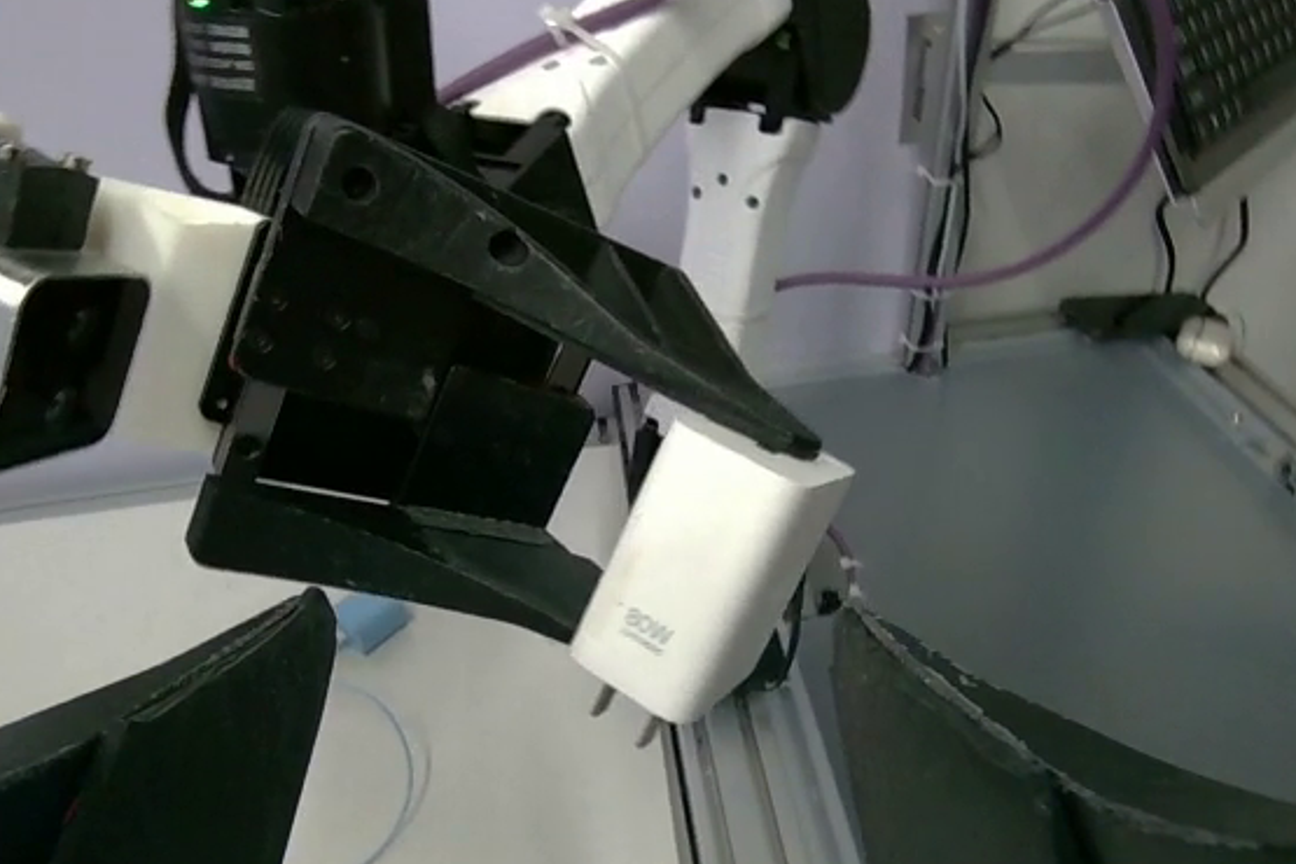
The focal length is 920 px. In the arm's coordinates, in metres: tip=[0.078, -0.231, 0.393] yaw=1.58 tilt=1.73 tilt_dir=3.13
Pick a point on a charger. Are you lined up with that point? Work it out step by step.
Charger: at (729, 517)
Going straight down, the gripper lands: below the image
Gap right in the image ≈ 0.026 m
Gap up in the image ≈ 0.031 m
Image right, in the arm's axes = (cos(yaw), sin(yaw)) = (cos(1.58), sin(1.58)) = (-0.009, 1.000)
Image up, in the arm's axes = (-sin(yaw), cos(yaw)) = (-1.000, -0.009)
Move = gap right × image right + gap up × image up = 0.026 × (-0.009, 1.000) + 0.031 × (-1.000, -0.009) = (-0.031, 0.026) m
Target = tip + move = (0.078, -0.231) + (-0.031, 0.026) = (0.047, -0.205) m
Length of the move = √((-0.031)² + 0.026²) = 0.040 m
Lined up (within 0.02 m)? 0.040 ≥ 0.02, so no
